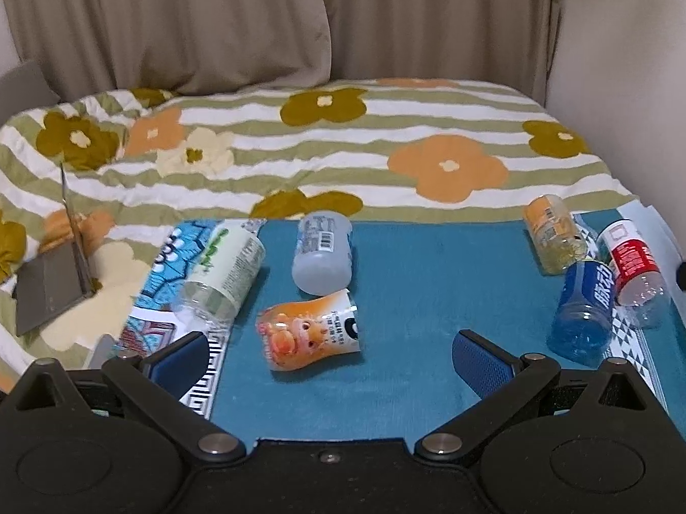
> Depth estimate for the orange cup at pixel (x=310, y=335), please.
31.1 cm
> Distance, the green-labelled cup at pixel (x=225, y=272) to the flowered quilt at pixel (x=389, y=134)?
75.3 cm
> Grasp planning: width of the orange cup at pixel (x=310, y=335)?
5.5 cm
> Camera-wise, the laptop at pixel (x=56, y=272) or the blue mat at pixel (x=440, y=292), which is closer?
the blue mat
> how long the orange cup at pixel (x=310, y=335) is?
8.1 cm
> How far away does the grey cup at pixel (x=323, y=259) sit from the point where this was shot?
36.7 cm
